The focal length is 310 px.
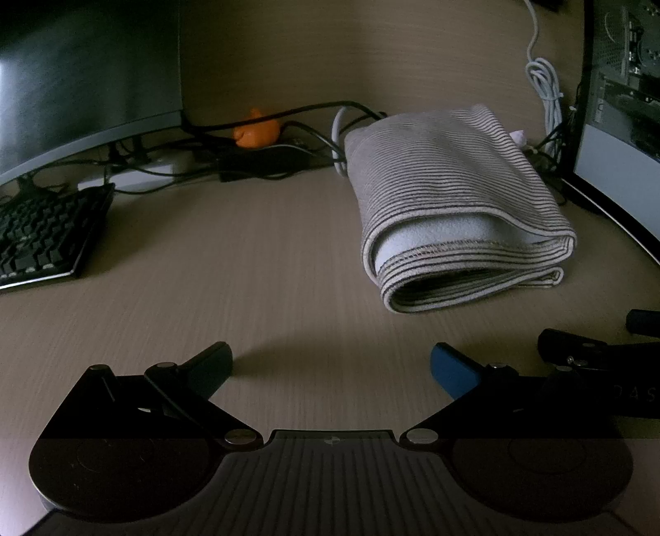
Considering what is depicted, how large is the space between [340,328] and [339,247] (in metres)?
0.080

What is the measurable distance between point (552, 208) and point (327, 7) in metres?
0.337

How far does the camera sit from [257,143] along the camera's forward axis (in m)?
0.337

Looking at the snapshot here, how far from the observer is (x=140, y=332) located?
16.6 cm

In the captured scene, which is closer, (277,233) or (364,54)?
(277,233)

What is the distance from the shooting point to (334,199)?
296 mm

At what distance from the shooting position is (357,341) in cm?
16.2

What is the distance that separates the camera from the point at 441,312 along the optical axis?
176 mm

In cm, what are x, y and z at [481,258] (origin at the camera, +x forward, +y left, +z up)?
(15.1, -8.0, 0.7)

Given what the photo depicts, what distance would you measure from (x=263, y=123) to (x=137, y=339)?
10.99 inches

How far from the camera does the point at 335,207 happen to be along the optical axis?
28.4cm

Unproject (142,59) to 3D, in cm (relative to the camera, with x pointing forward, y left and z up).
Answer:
(20.2, 18.0, 20.3)

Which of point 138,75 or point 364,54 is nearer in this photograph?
point 138,75

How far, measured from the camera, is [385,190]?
0.578ft

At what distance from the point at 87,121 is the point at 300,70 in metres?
0.262

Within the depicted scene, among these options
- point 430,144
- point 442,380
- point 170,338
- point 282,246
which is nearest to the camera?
point 442,380

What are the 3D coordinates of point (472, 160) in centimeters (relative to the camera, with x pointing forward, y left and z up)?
(19.4, -10.1, 8.0)

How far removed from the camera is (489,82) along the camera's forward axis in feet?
1.089

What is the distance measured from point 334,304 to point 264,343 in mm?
48

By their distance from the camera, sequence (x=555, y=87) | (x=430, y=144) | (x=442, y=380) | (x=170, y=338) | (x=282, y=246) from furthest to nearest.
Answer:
(x=555, y=87), (x=282, y=246), (x=430, y=144), (x=170, y=338), (x=442, y=380)

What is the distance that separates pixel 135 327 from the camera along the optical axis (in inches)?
6.63

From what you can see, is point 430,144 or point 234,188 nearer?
point 430,144

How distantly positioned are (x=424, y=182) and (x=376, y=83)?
0.851ft
